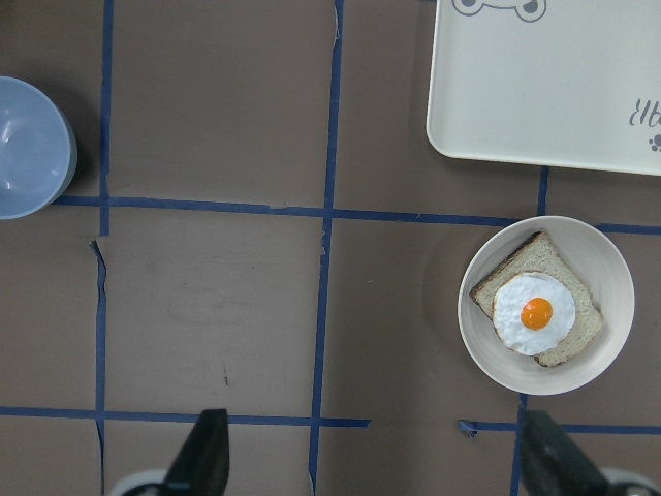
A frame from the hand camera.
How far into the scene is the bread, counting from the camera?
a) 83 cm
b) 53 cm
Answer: b) 53 cm
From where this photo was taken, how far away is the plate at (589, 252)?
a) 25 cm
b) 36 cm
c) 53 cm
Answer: c) 53 cm
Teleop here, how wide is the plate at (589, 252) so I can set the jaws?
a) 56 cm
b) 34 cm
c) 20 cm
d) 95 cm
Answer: c) 20 cm
